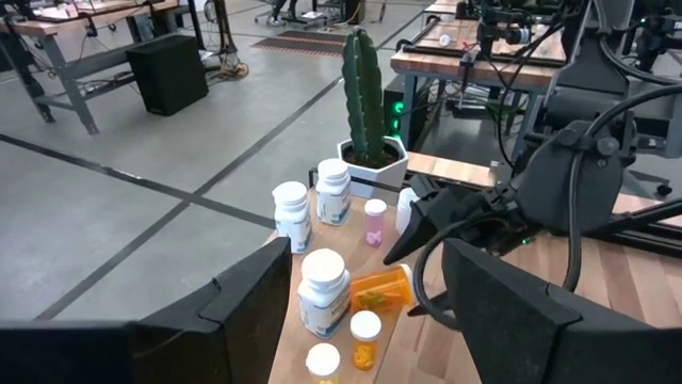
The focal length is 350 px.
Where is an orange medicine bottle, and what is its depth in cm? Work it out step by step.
Pixel: (382, 293)
Edges: (380, 272), (383, 312)
Size in pixels = sqrt((383 - 380)^2 + (312 - 272)^2) = 40 px
True size: about 4.4 cm
Depth = focal length * true size / size in pixels = 350 * 4.4 / 40 = 38.5 cm
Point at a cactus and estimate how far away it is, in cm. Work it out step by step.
Pixel: (360, 69)
Edges: (346, 99), (381, 95)
Size in pixels = sqrt((381 - 346)^2 + (99 - 95)^2) = 35 px
True size: about 6.2 cm
Depth = focal length * true size / size in pixels = 350 * 6.2 / 35 = 62.0 cm
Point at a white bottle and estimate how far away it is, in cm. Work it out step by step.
Pixel: (325, 283)
Edges: (297, 292), (348, 294)
Size in pixels = sqrt((348 - 297)^2 + (294 - 292)^2) = 51 px
True size: about 4.8 cm
Depth = focal length * true size / size in pixels = 350 * 4.8 / 51 = 32.9 cm
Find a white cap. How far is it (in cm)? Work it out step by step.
Pixel: (323, 361)
Edges: (306, 360), (339, 360)
Size in pixels = 339 - 306 = 33 px
True size: about 2.6 cm
Depth = focal length * true size / size in pixels = 350 * 2.6 / 33 = 27.6 cm
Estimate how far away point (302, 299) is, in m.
0.324
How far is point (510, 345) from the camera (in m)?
0.072
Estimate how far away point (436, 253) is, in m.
0.638
